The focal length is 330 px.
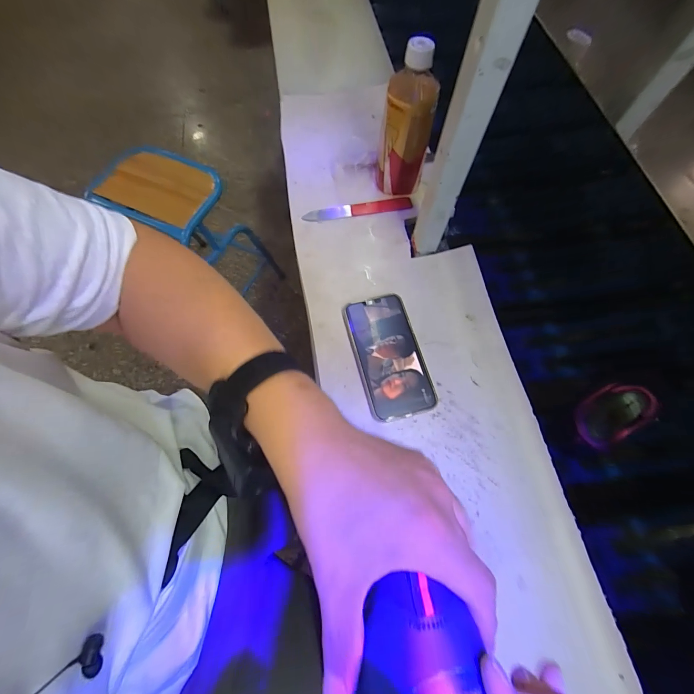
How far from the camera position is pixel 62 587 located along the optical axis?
0.726ft

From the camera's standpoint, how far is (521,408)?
15.79 inches

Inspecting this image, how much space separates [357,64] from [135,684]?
0.978 m

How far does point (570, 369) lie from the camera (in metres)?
0.500

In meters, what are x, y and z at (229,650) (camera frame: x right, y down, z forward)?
(-0.144, 0.371, 0.403)

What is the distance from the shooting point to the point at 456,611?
166 millimetres

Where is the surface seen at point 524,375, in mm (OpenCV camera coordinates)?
(264, 43, 490)

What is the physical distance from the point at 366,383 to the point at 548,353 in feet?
1.004

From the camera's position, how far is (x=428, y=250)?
18.63 inches

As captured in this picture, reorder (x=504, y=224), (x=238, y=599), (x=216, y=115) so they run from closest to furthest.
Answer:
(x=238, y=599), (x=504, y=224), (x=216, y=115)

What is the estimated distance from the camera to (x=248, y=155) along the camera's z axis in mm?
1581

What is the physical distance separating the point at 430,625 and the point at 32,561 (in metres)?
0.236

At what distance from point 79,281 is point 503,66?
1.189 feet

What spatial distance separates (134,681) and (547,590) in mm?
421

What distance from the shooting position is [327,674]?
0.168m

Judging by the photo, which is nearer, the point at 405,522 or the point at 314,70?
the point at 405,522

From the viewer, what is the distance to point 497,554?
1.124 feet

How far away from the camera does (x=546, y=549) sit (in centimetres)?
34.8

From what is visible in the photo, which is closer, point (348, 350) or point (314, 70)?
point (348, 350)

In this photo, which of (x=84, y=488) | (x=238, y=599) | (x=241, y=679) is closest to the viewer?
(x=84, y=488)

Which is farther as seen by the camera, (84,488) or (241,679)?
(241,679)

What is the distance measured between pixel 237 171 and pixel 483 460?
1.671 metres

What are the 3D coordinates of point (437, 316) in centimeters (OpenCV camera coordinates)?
(12.3, -4.2, 45.0)
